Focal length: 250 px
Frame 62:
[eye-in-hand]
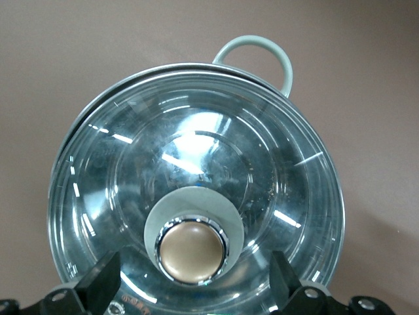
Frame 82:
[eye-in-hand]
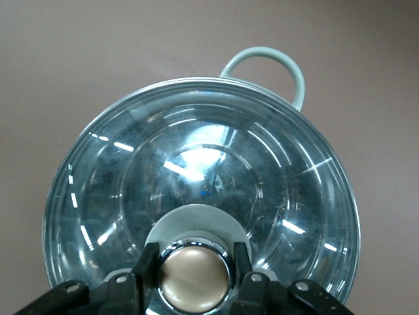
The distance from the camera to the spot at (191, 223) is 16.0 cm.
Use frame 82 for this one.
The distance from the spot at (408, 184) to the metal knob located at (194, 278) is 34.1 cm.
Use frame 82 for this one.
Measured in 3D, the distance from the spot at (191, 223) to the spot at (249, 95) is 9.8 cm.
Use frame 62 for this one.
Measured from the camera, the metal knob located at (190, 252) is 15.2 cm away.
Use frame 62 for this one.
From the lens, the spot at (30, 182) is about 33.5 cm away.
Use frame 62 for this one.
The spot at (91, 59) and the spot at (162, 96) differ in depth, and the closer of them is the spot at (162, 96).
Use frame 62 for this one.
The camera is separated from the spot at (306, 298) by 10.1 cm.
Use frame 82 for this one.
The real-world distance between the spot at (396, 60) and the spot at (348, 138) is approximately 11.7 cm.
